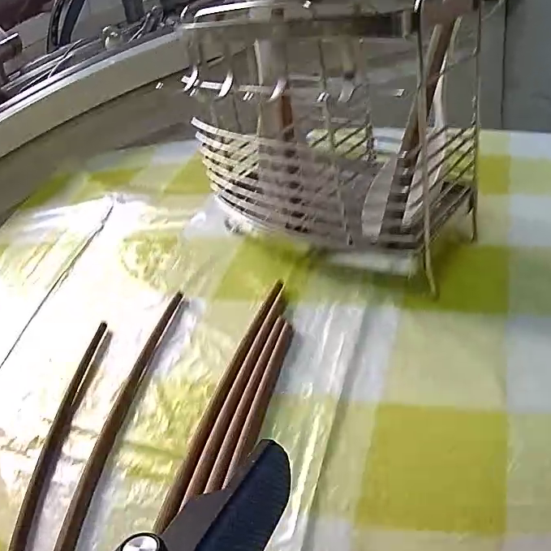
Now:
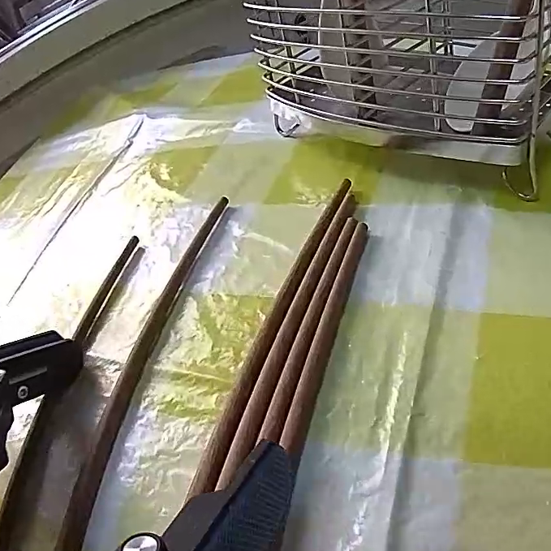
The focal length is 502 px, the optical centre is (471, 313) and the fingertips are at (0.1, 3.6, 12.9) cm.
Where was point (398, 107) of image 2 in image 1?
[317, 222]
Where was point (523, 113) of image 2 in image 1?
[416, 230]
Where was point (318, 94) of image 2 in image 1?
[255, 205]
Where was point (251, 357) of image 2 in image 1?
[197, 435]
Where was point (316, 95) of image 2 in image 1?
[253, 206]
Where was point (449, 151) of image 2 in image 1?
[361, 260]
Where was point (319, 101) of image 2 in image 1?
[256, 210]
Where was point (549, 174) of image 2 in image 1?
[451, 274]
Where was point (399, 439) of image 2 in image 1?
[306, 504]
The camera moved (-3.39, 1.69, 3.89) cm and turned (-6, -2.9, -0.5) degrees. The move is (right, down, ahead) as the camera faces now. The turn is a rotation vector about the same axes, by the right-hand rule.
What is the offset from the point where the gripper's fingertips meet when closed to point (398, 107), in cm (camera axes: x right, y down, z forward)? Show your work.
Same point in image 1: (317, 222)
Lens distortion: too large to triangulate
Depth by eye ≈ 21.3 cm
Right of the camera ≈ -3.3 cm
Down from the camera ≈ -9.4 cm
From the fingertips = (right, down, depth) - fingertips = (-3.3, -9.4, 21.3) - (0.1, 3.6, 12.9) = (-3.4, -13.0, 8.4) cm
Between the fingers? no
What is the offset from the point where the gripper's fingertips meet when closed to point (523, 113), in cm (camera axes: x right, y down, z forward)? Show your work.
Same point in image 1: (416, 230)
Lens distortion: noticeable, but triangulation still works here
With the camera's turn undone = (416, 230) rotated by (6, 2.9, 0.5) degrees = (442, 175)
Disparity in x = 442 - 523 = -81 px
Pixels from centre = 442 - 471 = -29 px
Depth = (focal length · move right - pixels from centre · move ahead) / disparity = (502 · (-3.39) - (-29) · 3.89) / (-81) = (-1701.78 - (-112.81)) / (-81) = -1588.97 / (-81) = 19.6 cm
Right of the camera ≈ 2.2 cm
Down from the camera ≈ -8.3 cm
From the fingertips = (right, down, depth) - fingertips = (2.2, -8.3, 19.6) - (0.1, 3.6, 12.9) = (2.1, -11.9, 6.7) cm
Between the fingers? no
